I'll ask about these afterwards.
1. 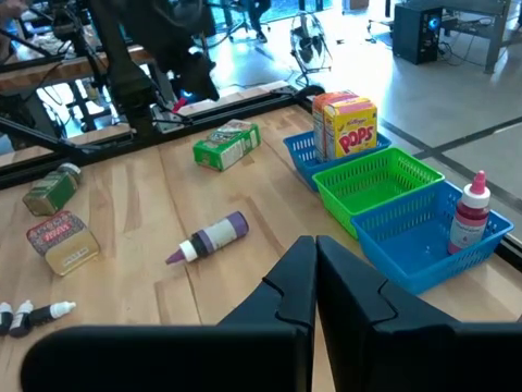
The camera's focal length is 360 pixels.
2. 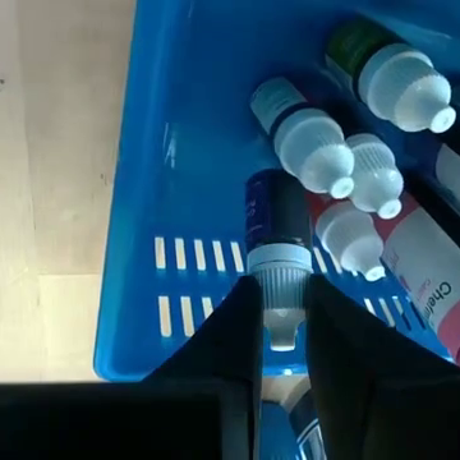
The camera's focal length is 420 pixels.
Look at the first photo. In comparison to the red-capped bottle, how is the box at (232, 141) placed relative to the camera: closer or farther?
farther
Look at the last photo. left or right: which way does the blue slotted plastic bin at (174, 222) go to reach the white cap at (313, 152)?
right
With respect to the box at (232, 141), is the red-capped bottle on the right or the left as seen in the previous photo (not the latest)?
right
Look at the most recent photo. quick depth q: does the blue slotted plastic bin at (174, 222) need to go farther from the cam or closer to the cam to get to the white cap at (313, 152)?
closer
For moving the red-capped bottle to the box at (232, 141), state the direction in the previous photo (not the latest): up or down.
up
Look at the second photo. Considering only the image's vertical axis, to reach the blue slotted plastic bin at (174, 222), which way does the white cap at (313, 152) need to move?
down
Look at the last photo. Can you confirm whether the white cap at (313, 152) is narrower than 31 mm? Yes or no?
Yes.
